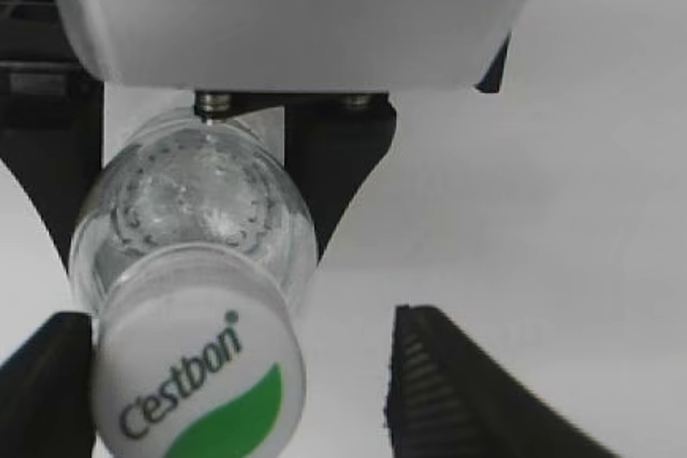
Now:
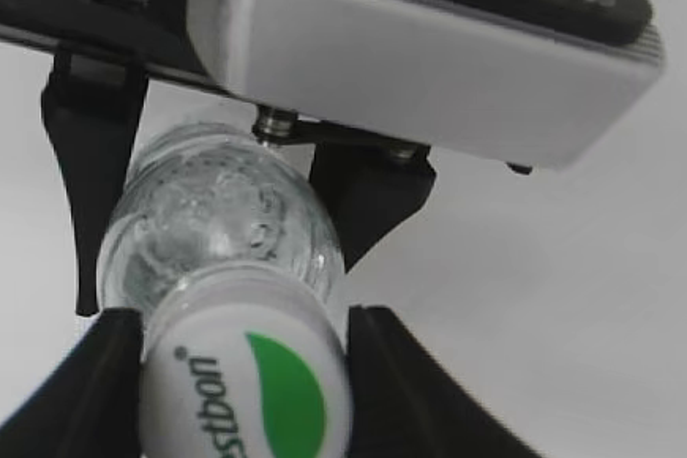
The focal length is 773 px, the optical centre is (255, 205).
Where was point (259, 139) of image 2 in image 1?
[203, 118]
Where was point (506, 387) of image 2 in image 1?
[539, 304]
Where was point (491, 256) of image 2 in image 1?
[496, 178]
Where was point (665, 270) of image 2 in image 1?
[678, 153]
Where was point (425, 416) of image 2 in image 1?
on the gripper
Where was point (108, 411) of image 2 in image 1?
on the gripper
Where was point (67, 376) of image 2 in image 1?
on the gripper
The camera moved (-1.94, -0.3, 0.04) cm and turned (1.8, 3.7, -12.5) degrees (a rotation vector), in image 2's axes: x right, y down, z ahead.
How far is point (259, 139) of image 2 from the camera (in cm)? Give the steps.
Match in image 1: (203, 118)
Lens distortion: small
Corrected for the turn = (203, 118) rotated by (-1.8, -3.7, 12.5) degrees = (171, 127)
Parallax in x = 171 - 259 = -88 px
Pixels from centre = 171 - 255 = -84 px
Depth = (focal length * move right - pixels from centre * move ahead) / parallax = (773 * (-1.94) - (-84) * 0.04) / (-88) = (-1499.62 - (-3.36)) / (-88) = -1496.26 / (-88) = 17.0 cm
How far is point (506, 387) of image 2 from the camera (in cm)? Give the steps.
Match in image 1: (539, 304)
Lens distortion: small
Corrected for the turn = (539, 304) rotated by (-1.8, -3.7, 12.5) degrees = (455, 379)
Parallax in x = 455 - 506 = -51 px
Pixels from centre = 455 - 255 = 200 px
Depth = (focal length * move right - pixels from centre * move ahead) / parallax = (773 * (-1.94) - 200 * 0.04) / (-51) = (-1499.62 - 8) / (-51) = -1507.62 / (-51) = 29.6 cm
